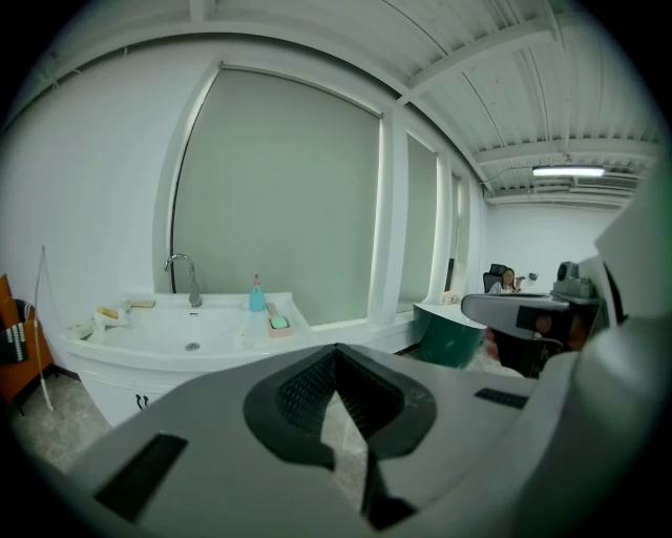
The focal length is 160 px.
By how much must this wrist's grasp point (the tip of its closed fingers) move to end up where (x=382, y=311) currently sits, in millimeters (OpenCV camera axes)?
(403, 321, 1212)

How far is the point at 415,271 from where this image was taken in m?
1.677

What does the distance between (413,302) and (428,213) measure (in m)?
1.069

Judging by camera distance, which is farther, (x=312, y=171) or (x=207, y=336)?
(x=312, y=171)

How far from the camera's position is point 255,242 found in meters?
0.942

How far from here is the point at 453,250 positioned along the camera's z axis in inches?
84.97

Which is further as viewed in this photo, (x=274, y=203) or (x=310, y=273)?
(x=310, y=273)

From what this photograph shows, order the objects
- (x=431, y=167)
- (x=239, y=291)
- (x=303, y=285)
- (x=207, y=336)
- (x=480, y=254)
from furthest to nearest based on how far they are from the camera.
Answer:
(x=480, y=254)
(x=431, y=167)
(x=303, y=285)
(x=239, y=291)
(x=207, y=336)

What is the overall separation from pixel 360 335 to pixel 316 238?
0.853 m

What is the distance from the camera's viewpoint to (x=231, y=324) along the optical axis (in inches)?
24.90

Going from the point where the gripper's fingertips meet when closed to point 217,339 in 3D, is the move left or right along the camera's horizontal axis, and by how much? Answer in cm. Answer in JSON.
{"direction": "left", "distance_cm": 53.5}

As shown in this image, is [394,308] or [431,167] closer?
[394,308]

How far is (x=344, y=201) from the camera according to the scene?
118.3cm

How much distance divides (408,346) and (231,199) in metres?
2.100

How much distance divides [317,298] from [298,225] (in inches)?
22.37

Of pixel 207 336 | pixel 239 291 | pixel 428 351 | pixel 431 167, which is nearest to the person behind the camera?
pixel 207 336

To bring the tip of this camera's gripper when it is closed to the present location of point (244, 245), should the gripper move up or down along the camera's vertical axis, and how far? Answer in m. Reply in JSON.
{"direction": "up", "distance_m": 0.200}

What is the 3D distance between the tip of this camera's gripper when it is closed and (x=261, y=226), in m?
1.015

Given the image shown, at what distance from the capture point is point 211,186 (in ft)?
2.475

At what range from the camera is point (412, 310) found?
173.6cm

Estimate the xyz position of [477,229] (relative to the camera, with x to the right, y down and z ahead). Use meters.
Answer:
(2.502, -0.690, 2.207)

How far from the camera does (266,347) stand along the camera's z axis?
459mm

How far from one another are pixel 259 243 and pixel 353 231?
71.4 centimetres

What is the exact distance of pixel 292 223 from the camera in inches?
40.61

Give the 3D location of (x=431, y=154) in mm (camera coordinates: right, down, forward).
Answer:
(1208, -1440, 1571)

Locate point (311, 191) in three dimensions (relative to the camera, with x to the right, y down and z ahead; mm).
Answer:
(-171, -545, 1051)

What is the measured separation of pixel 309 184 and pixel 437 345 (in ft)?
5.653
